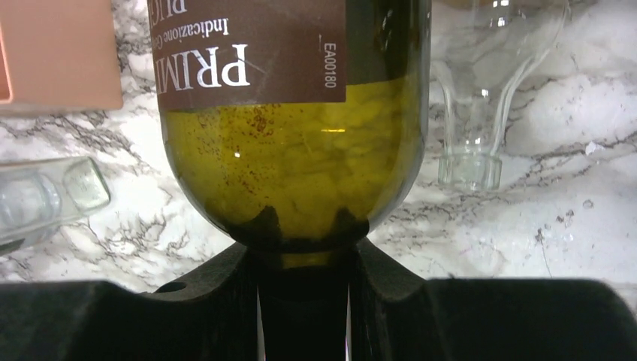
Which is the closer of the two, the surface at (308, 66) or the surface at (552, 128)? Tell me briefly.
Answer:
I'd say the surface at (308, 66).
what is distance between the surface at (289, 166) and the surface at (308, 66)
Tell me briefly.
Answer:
Around 0.02 m, point to point.
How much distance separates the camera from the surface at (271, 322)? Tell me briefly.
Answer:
0.11 m or so.
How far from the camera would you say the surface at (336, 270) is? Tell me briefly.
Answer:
The surface at (336, 270) sits about 0.10 m away.
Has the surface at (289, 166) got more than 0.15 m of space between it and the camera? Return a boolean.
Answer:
False
